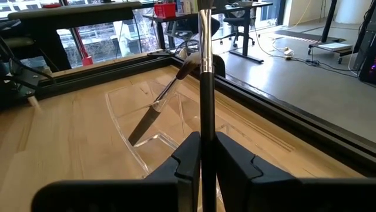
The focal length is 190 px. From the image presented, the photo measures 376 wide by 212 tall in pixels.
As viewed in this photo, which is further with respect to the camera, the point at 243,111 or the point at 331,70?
the point at 331,70

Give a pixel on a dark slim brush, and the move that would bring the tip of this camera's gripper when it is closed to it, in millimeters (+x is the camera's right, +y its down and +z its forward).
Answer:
(205, 65), offset (-3, -40, -9)

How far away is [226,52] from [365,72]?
6.340 feet

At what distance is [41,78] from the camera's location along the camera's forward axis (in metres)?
0.42

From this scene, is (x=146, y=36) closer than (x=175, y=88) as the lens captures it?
No

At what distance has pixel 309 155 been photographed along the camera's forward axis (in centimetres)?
21.1

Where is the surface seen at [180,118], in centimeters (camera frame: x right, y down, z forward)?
(-1.7, 1.8, 29.1)

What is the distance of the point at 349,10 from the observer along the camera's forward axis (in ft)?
12.10

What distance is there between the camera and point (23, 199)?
191 millimetres

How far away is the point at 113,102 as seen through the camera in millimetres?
353

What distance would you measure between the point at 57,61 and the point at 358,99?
2371 millimetres

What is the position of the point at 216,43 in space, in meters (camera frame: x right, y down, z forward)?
(0.496, -1.225, 3.715)

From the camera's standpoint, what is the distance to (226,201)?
0.271 ft

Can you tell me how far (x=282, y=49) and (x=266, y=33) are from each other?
40.58 inches

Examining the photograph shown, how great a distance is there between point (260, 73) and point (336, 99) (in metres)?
0.92

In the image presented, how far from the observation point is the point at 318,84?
2.13m

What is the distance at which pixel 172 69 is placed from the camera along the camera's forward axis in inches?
18.61
